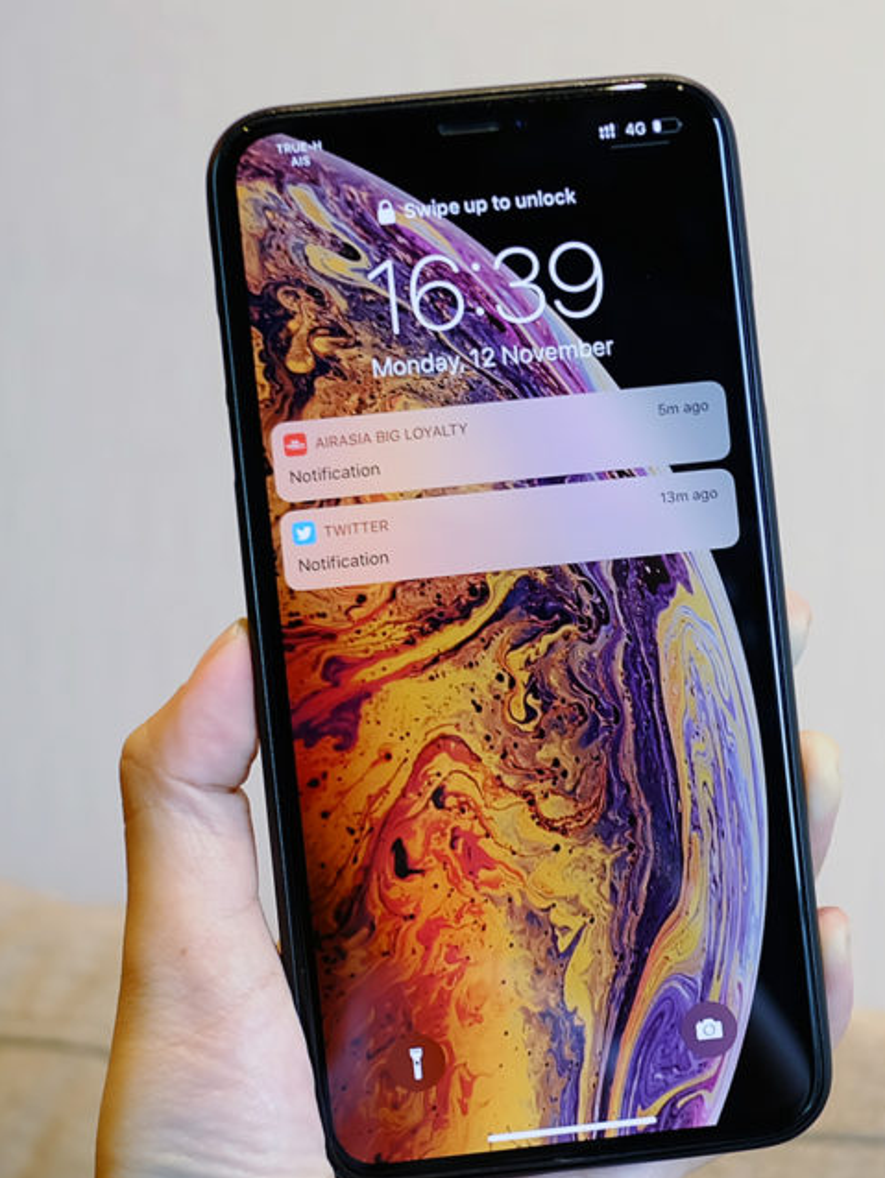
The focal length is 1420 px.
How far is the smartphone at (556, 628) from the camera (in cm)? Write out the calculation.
Edge pixels: (467, 89), (570, 1167)
Physical span parallel to the image plane ≈ 15.8 cm
Span in the image = √((570 - 467)² + (1167 - 89)²) = 1083 px
Distance = focal length · physical span / span in the image = 1420 · 15.8 / 1083 = 20.7 cm
